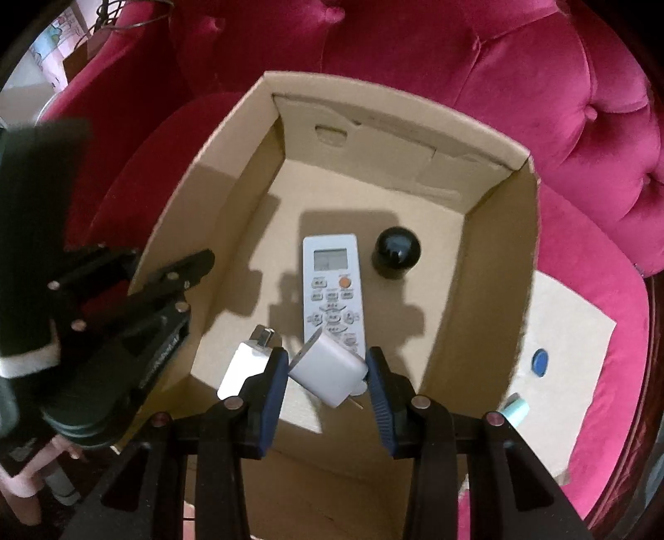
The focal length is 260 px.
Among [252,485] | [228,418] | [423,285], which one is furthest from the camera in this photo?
[423,285]

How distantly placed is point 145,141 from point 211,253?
341 mm

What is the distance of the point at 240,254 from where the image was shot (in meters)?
0.232

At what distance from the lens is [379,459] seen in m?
0.188

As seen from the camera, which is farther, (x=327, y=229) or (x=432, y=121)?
(x=327, y=229)

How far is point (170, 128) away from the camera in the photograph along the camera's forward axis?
0.968 ft

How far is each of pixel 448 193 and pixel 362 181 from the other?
0.088 metres

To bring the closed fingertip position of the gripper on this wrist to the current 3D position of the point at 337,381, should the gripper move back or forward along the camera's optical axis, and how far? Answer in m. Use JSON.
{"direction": "back", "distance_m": 0.021}

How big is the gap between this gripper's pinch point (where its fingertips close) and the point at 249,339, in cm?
9.5

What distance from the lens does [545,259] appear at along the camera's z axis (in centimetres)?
22.1

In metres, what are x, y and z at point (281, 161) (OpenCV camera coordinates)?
(-0.050, -0.134, 0.247)

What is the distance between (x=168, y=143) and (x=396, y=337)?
0.401 metres

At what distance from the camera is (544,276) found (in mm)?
211

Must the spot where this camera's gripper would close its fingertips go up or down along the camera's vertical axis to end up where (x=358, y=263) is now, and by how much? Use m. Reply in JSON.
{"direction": "up", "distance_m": 0.056}

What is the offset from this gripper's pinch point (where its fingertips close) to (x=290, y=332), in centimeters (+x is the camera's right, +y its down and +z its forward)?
(-3.3, 0.2, 8.7)

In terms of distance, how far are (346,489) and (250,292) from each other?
0.641 ft

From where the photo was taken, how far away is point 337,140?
202mm

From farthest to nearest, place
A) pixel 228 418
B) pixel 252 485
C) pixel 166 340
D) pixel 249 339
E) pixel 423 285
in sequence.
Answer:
pixel 423 285
pixel 249 339
pixel 252 485
pixel 166 340
pixel 228 418

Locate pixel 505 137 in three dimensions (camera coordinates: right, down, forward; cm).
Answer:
(12.5, -10.6, 12.4)

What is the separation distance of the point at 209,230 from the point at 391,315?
0.162 m

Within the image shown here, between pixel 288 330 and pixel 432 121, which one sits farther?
pixel 288 330

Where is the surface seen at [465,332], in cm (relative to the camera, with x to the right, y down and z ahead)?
(10.5, 3.4, 17.2)

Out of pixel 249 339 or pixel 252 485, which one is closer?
pixel 252 485

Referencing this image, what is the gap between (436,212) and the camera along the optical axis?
0.235 metres

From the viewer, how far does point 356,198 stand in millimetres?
240

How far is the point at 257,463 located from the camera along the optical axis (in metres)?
0.165

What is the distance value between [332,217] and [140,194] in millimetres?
266
